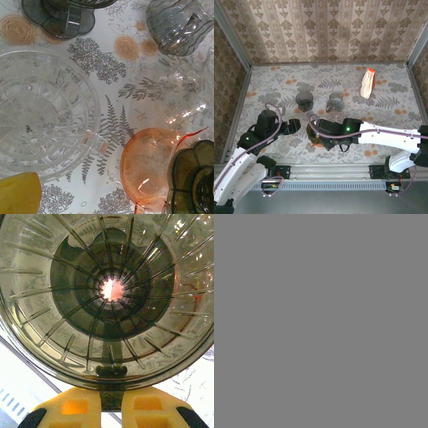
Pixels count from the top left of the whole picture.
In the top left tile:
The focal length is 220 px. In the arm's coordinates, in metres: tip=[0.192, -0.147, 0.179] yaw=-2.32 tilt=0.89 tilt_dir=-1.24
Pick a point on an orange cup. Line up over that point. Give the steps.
Orange cup: pixel (149, 167)
Going straight down, the gripper lands at: (47, 174)
Gap right in the image: about 0.132 m
Gap up in the image: about 0.007 m
Image right, in the arm's axes = (cos(yaw), sin(yaw)) = (cos(-2.32), sin(-2.32)) = (-0.681, -0.732)
Image up, in the arm's axes = (-sin(yaw), cos(yaw)) = (0.732, -0.681)
Move = gap right * image right + gap up * image up = 0.132 * (-0.681, -0.732) + 0.007 * (0.732, -0.681) = (-0.085, -0.101) m
New position = tip + move = (0.192, -0.147) + (-0.085, -0.101) = (0.107, -0.248) m
Length of the move = sqrt((-0.085)^2 + (-0.101)^2) = 0.132 m
Lined up to begin with (within 0.02 m)? 0.132 >= 0.02, so no
